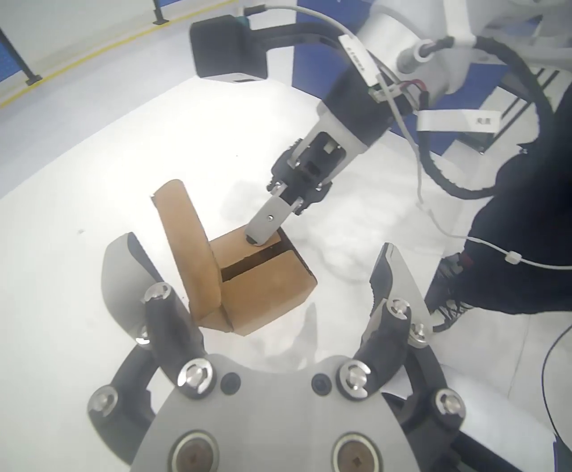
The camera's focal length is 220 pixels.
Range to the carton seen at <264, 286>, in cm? 16.4 cm
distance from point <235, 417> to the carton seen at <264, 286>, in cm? 11.2 cm
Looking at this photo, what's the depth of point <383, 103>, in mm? 136 mm
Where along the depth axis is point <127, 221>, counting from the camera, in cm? 30.0 cm
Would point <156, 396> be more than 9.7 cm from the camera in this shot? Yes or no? Yes
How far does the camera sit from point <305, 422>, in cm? 5.1 cm
